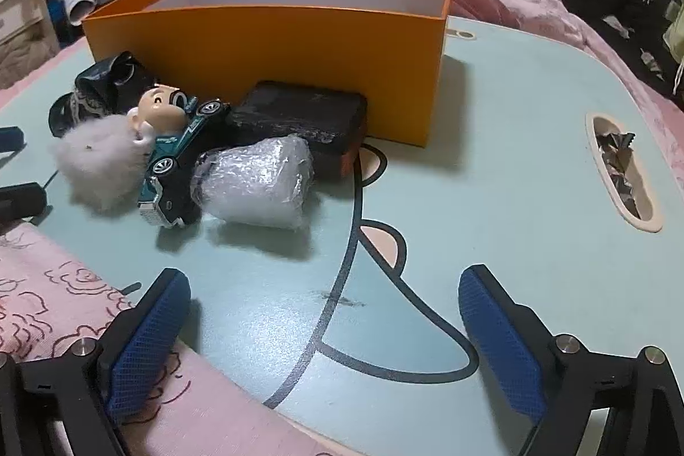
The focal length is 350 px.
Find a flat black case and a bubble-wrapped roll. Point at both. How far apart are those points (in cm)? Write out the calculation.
Flat black case: at (301, 118), depth ~ 17.3 cm
Bubble-wrapped roll: at (255, 180), depth ~ 14.8 cm
Offset across the image ~ 3.7 cm
Depth offset = 17.3 - 14.8 = 2.5 cm
Straight-line distance = sqrt(offset across the image**2 + depth offset**2) = sqrt(3.7**2 + 2.5**2) = 4.5 cm
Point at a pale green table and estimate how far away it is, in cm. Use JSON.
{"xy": [524, 140], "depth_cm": 19.9}
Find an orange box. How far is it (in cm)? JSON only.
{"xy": [278, 55], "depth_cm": 18.8}
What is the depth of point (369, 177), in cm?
18.8
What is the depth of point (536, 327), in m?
0.071
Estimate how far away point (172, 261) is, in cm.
15.6
